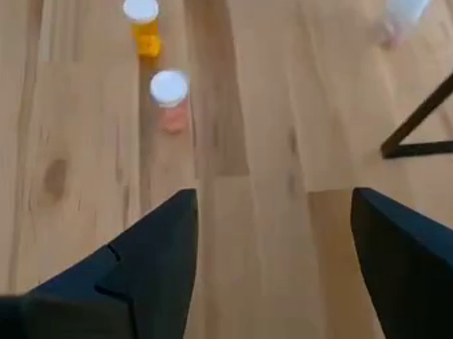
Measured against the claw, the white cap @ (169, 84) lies left.
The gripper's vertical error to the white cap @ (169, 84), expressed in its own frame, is 2.2 centimetres down.
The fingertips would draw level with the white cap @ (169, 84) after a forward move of 20.4 centimetres.
